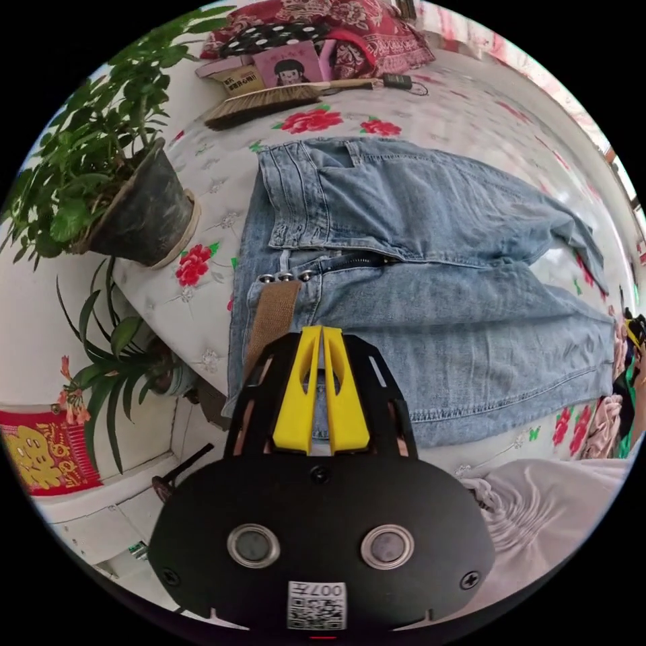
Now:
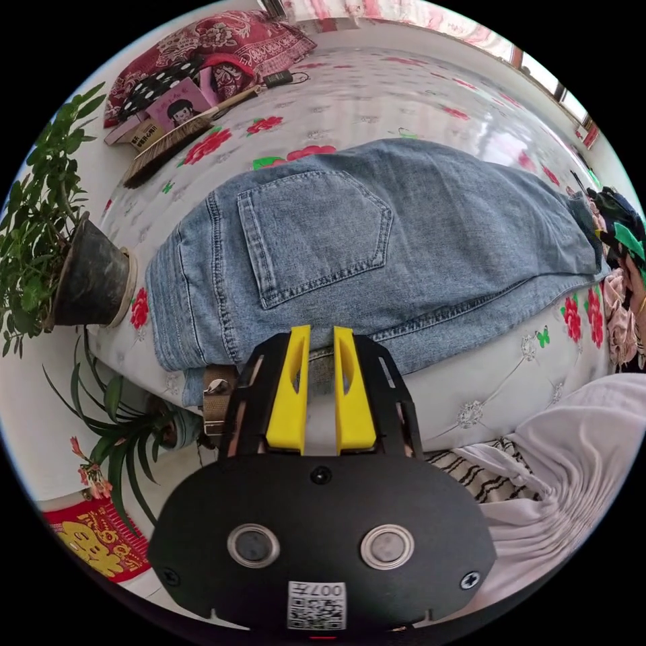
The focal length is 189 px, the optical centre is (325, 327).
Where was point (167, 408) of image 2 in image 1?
[171, 357]
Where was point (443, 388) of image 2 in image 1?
[455, 449]
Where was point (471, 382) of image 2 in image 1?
[474, 451]
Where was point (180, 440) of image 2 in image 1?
[172, 389]
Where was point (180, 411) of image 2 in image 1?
[182, 363]
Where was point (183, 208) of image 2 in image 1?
hidden
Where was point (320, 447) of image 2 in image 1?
hidden
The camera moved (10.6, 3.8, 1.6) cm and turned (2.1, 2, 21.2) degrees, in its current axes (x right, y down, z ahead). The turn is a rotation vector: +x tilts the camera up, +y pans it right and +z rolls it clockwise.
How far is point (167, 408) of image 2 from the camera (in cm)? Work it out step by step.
Same point in image 1: (171, 357)
Lens distortion: too large to triangulate
Estimated depth: about 68.3 cm
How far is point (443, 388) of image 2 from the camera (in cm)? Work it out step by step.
Same point in image 1: (455, 449)
Lens distortion: too large to triangulate
Estimated depth: about 21.0 cm
